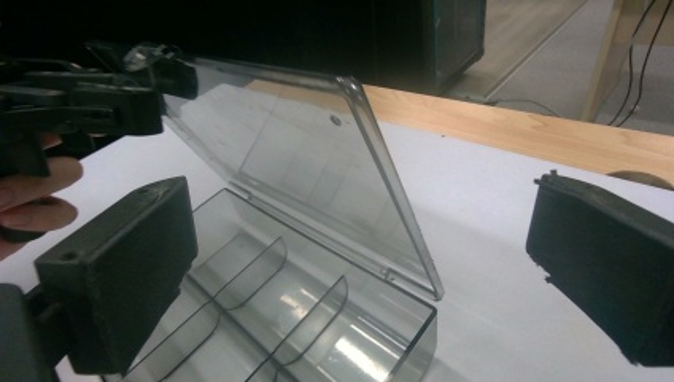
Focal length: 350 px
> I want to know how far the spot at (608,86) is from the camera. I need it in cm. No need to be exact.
Approximately 139 cm.
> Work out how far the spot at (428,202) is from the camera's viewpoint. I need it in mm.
Approximately 271 mm.
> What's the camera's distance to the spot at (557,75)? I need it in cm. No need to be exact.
Approximately 170 cm.
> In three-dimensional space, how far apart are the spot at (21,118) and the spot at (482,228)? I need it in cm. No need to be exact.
Approximately 27 cm.
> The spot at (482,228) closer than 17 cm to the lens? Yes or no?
No.
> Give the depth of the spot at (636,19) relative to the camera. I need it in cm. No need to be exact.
Approximately 105 cm.
